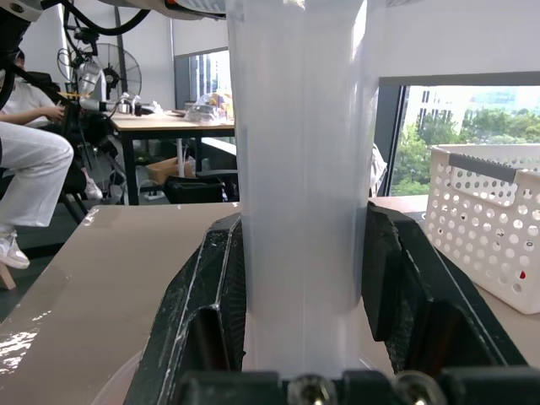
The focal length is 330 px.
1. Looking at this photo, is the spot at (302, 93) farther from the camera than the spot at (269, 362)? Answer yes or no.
no
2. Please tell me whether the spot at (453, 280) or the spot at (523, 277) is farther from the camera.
Looks like the spot at (523, 277).
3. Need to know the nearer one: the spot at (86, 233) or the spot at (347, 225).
It looks like the spot at (347, 225) is nearer.
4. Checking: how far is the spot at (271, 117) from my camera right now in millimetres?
Around 75 millimetres.
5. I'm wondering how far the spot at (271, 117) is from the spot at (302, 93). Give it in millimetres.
About 9 millimetres apart.
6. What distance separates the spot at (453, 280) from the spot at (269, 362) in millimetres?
Approximately 56 millimetres.
